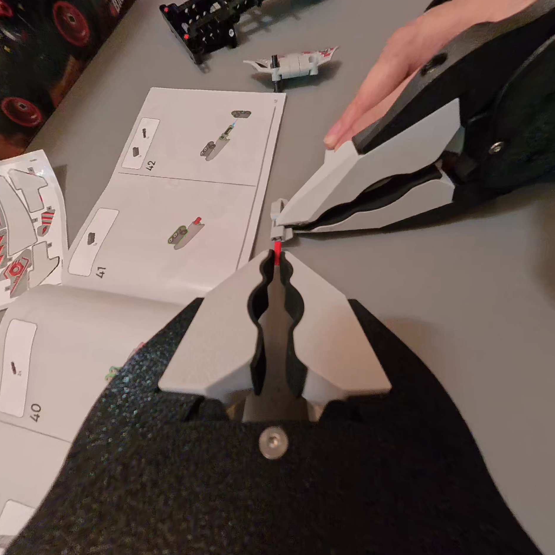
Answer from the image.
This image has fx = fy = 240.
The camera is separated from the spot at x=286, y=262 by 12 cm.
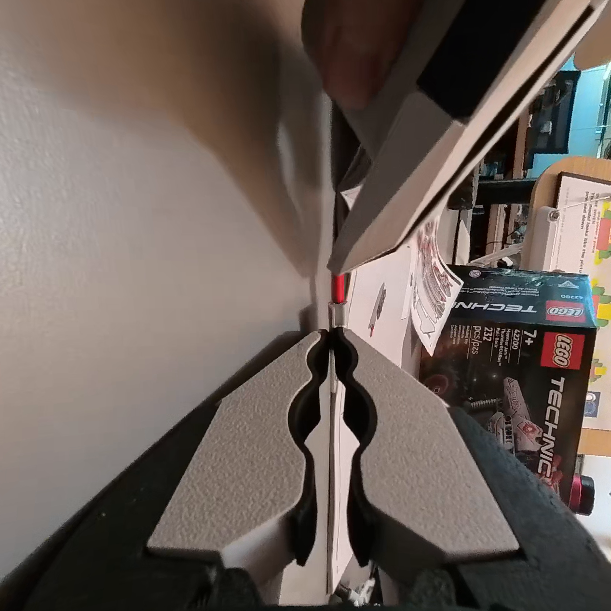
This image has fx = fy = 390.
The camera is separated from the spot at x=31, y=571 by 6 cm.
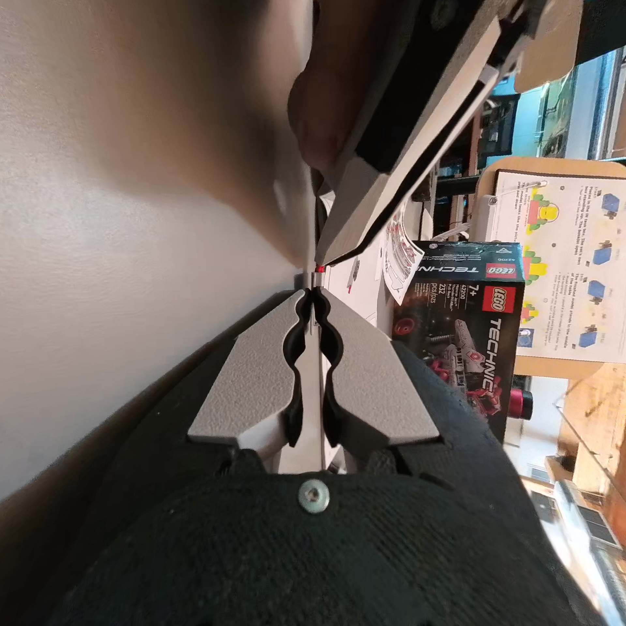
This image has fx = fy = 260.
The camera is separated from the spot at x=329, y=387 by 8 cm.
